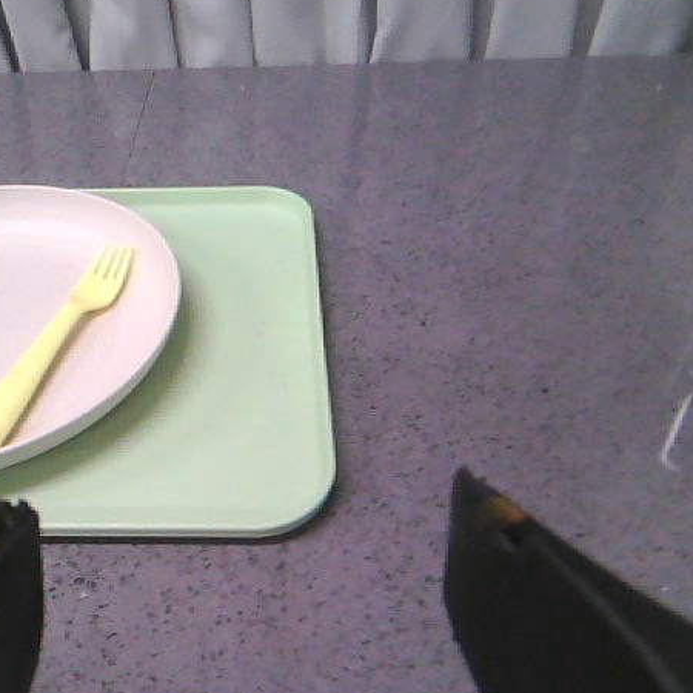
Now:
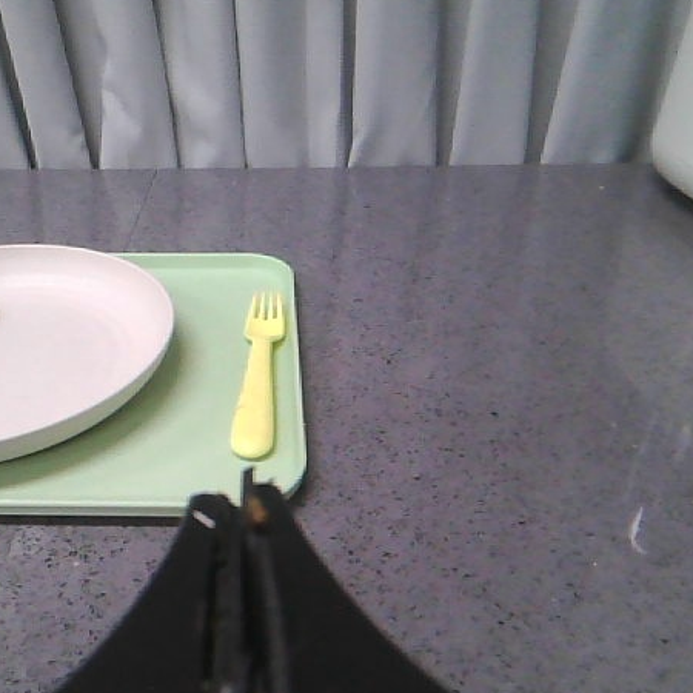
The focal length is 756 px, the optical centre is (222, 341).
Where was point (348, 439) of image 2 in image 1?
[381, 427]
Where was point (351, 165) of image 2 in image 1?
[374, 61]
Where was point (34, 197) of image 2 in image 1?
[18, 111]
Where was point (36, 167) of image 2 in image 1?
[19, 70]
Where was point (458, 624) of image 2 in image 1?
hidden
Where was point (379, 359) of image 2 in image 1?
[413, 320]
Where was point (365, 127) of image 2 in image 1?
[391, 14]
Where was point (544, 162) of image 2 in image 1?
[592, 54]
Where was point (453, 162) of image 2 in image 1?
[490, 55]
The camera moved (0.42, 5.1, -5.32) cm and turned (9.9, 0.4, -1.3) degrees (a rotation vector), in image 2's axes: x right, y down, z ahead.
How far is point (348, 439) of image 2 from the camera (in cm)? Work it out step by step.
Match in image 1: (381, 427)
Lens distortion: small
Without the rotation = (381, 427) rotated by (-9.9, -0.4, 1.3) degrees = (378, 567)
Disparity in y = 567 - 439 = 128 px
Pixels from centre = 567 - 341 = 226 px
Depth = (focal length * move down - pixels from centre * move ahead) / disparity = (756 * 5.1 - 226 * (-5.32)) / 128 = (3855.6 - (-1202.32)) / 128 = 5057.92 / 128 = 39.5 cm
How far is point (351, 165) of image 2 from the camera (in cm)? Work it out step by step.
Match in image 1: (374, 61)
Lens distortion: small
Without the rotation = (374, 61) rotated by (-9.9, -0.4, 1.3) degrees = (366, 205)
Disparity in y = 205 - 165 = 40 px
Pixels from centre = 205 - 341 = -136 px
Depth = (focal length * move down - pixels from centre * move ahead) / disparity = (756 * 5.1 - (-136) * (-5.32)) / 40 = (3855.6 - 723.52) / 40 = 3132.08 / 40 = 78.3 cm
